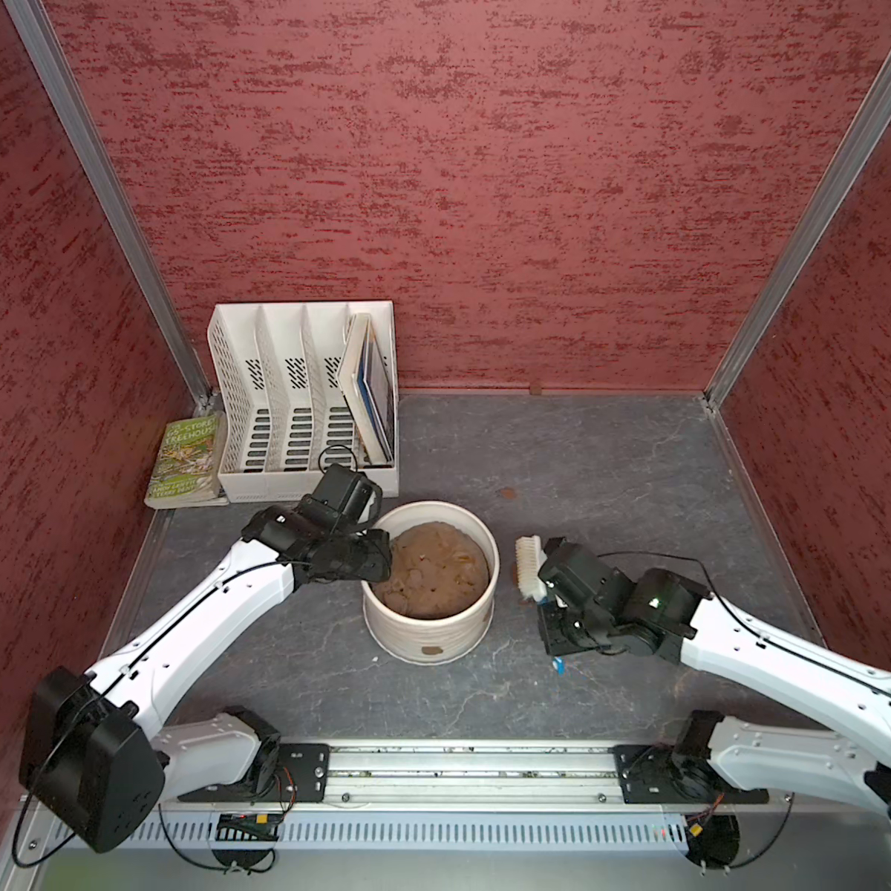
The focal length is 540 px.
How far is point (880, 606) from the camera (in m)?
0.820
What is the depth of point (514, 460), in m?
1.117
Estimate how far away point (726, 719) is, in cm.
65.7
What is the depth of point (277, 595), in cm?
53.3
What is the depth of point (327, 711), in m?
0.811
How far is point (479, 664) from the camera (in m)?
0.856
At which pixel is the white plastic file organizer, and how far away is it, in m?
(283, 418), 1.176 m
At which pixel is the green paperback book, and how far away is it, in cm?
(187, 472), 103.7 cm
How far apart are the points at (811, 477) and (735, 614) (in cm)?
60.1
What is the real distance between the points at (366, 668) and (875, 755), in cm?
63.1
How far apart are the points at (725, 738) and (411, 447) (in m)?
0.728
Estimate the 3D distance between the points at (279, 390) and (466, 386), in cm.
42.6
